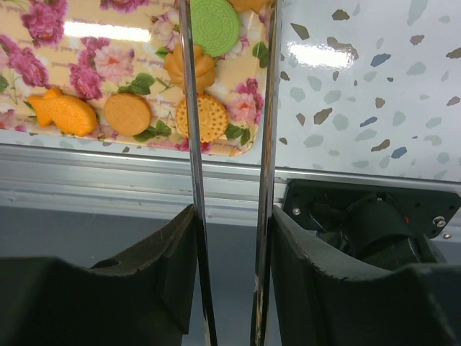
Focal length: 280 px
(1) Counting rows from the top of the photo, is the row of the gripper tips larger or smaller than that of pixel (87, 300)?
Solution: smaller
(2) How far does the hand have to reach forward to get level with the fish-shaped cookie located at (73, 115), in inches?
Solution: 4.7
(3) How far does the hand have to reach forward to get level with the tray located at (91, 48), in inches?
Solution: 5.8
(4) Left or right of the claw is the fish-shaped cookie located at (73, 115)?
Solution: left
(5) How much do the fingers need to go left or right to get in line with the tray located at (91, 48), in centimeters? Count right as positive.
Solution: -11.8
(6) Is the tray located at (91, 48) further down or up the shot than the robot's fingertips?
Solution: up
